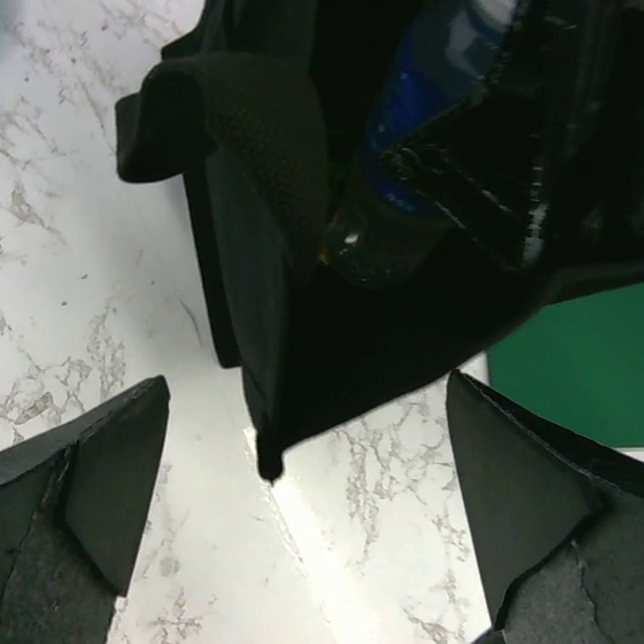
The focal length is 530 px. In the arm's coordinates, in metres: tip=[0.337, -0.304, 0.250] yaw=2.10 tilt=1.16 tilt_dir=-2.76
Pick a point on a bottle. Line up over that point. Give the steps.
Bottle: at (427, 73)
Spot straight below the gripper: (199, 432)
Gap right in the image ≈ 0.043 m
Gap up in the image ≈ 0.114 m
Image right, in the arm's axes = (cos(yaw), sin(yaw)) = (cos(2.10), sin(2.10)) = (-0.505, 0.863)
Image up, in the arm's axes = (-sin(yaw), cos(yaw)) = (-0.863, -0.505)
Move = gap right × image right + gap up × image up = 0.043 × (-0.505, 0.863) + 0.114 × (-0.863, -0.505) = (-0.120, -0.020) m
Target = tip + move = (0.337, -0.304) + (-0.120, -0.020) = (0.217, -0.324) m
Distance to move = √((-0.120)² + (-0.020)²) = 0.122 m
Lined up already (within 0.02 m)? 0.122 ≥ 0.02, so no
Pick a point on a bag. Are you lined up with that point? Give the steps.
Bag: at (620, 94)
Spot straight below the gripper: (199, 432)
Gap right in the image ≈ 0.066 m
Gap up in the image ≈ 0.071 m
Image right, in the arm's axes = (cos(yaw), sin(yaw)) = (cos(2.10), sin(2.10)) = (-0.505, 0.863)
Image up, in the arm's axes = (-sin(yaw), cos(yaw)) = (-0.863, -0.505)
Move = gap right × image right + gap up × image up = 0.066 × (-0.505, 0.863) + 0.071 × (-0.863, -0.505) = (-0.095, 0.021) m
Target = tip + move = (0.337, -0.304) + (-0.095, 0.021) = (0.242, -0.283) m
Distance to move = √((-0.095)² + 0.021²) = 0.097 m
Lined up (within 0.02 m)? 0.097 ≥ 0.02, so no
